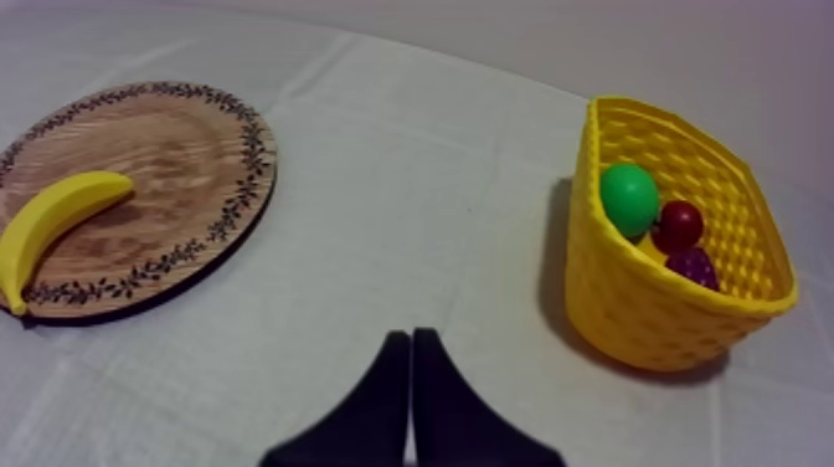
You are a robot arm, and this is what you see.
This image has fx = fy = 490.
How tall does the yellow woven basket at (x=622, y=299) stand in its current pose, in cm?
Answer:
11.2 cm
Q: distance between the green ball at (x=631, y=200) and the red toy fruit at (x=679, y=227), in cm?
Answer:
6.2 cm
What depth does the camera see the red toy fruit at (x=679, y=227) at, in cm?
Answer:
39.6 cm
